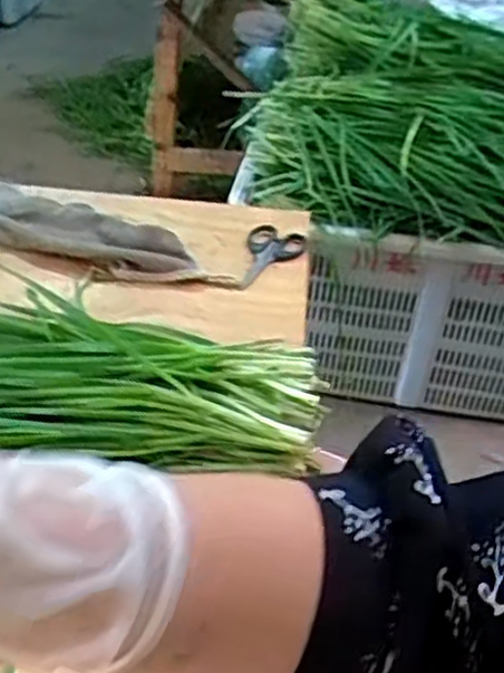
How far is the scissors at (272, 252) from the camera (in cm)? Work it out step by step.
Opposite edges: (238, 285), (306, 245)
Actual span across the view ~ 8.1 cm
Apparent span = sqrt((306 - 238)**2 + (285 - 245)**2) = 79 px
Focal length ~ 790 px
Depth = focal length * actual span / apparent span = 790 * 8.1 / 79 = 81.0 cm
